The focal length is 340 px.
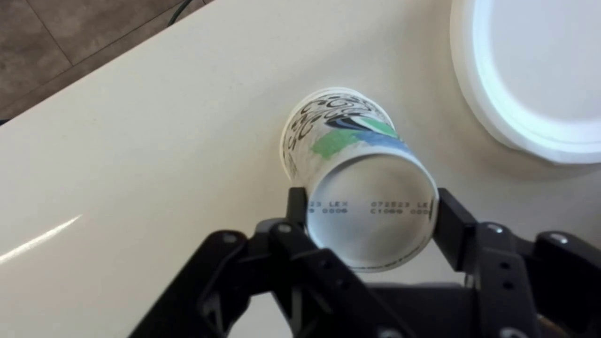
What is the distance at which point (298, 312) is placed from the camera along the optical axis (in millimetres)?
104

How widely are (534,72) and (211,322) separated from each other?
28.3cm

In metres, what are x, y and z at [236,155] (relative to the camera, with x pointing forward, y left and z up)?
(0.281, 0.053, 0.012)

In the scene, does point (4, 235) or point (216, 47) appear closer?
point (216, 47)

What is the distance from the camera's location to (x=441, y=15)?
0.249 m

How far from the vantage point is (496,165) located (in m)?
0.286

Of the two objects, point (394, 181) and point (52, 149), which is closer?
point (394, 181)

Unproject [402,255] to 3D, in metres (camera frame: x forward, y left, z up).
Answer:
(0.164, -0.048, -0.041)

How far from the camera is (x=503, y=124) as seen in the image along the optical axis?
0.252 m

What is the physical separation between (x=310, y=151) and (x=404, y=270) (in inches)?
7.71

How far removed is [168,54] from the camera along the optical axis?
25.6 centimetres

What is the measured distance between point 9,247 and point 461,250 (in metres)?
0.369

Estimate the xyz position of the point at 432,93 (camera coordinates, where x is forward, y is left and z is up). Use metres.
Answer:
(0.266, -0.101, 0.059)

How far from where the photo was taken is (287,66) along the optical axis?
25.9cm

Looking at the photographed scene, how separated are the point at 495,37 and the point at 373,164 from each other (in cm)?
17.1

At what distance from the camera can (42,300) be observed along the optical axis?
32.7 centimetres

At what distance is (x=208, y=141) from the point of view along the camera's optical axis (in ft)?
0.910

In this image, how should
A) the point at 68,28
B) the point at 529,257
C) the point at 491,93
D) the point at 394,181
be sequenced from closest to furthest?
the point at 529,257 → the point at 394,181 → the point at 491,93 → the point at 68,28

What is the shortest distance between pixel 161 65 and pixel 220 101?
0.050 m

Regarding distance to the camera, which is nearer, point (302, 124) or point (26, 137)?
point (302, 124)

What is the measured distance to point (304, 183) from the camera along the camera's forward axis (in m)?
0.167

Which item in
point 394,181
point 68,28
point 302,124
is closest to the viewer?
point 394,181

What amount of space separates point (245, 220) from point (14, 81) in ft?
4.204
